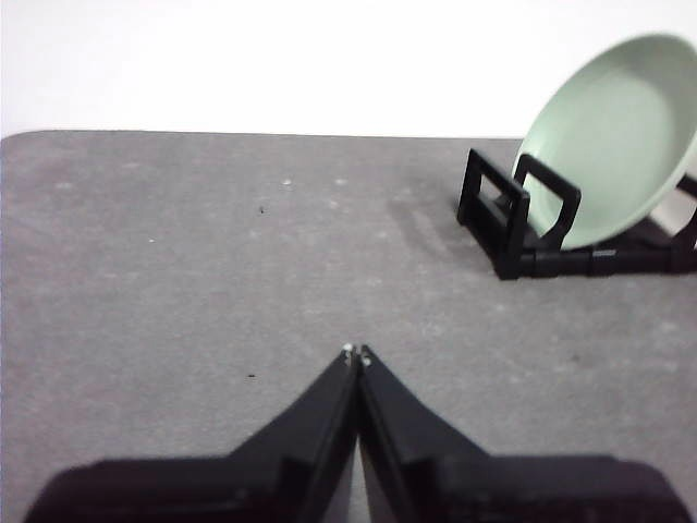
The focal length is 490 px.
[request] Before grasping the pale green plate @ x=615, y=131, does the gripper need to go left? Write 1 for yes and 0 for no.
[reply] 0
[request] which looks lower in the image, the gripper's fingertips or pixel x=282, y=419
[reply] Pixel x=282, y=419.
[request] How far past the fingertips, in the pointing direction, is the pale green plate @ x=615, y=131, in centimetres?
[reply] 35cm.
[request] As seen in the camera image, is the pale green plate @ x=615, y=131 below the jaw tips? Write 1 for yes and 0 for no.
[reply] 0.
